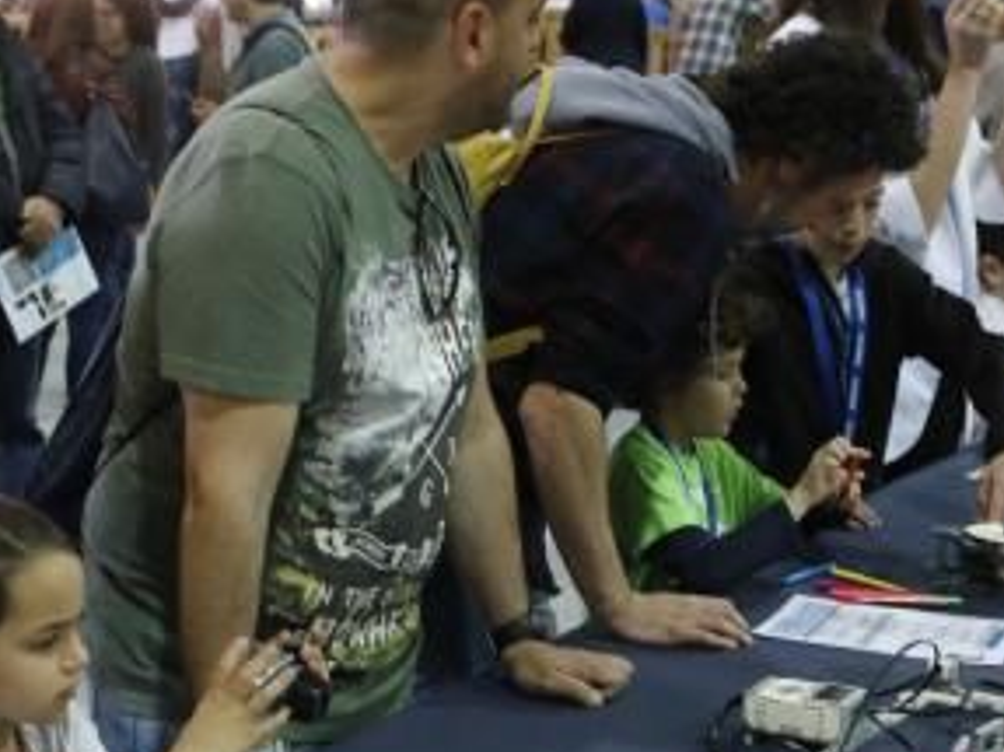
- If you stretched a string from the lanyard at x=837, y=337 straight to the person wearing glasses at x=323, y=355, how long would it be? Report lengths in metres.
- 1.33 metres
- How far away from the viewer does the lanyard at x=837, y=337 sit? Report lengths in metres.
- 4.01 metres
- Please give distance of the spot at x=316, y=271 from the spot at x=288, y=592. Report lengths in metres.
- 0.33 metres
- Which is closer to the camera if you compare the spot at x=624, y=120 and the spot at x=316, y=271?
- the spot at x=316, y=271
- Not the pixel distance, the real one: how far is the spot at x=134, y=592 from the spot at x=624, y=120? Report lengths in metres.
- 0.74 metres
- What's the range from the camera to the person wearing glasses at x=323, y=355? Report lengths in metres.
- 2.85 metres
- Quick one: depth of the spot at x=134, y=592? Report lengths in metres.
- 3.06 metres
